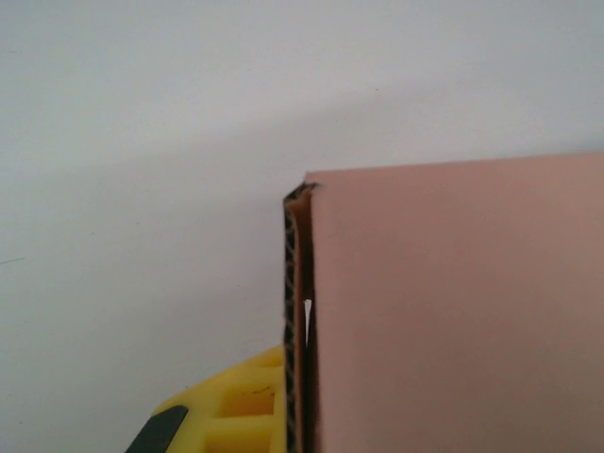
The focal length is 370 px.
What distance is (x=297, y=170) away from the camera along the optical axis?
17.9cm

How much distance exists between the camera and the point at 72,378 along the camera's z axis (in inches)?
5.24

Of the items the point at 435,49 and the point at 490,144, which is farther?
the point at 435,49

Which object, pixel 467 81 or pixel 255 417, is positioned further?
pixel 467 81

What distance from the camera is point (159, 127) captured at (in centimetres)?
19.9

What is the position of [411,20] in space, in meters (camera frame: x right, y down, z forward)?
(0.074, -0.135, 0.241)

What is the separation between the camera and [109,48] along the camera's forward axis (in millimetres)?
238

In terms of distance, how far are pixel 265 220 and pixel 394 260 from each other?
0.319ft

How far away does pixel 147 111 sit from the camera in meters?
0.20

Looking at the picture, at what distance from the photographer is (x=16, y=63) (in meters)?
0.23

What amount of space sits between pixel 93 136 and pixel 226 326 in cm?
13.2

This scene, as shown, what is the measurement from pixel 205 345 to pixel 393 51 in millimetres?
198

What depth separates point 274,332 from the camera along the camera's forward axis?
0.457ft

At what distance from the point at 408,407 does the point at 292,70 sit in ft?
0.67

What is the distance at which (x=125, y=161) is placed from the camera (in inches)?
7.35

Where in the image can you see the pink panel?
(453, 303)

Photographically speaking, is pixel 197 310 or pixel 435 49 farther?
pixel 435 49

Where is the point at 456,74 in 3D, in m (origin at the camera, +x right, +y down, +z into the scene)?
(0.090, -0.088, 0.211)
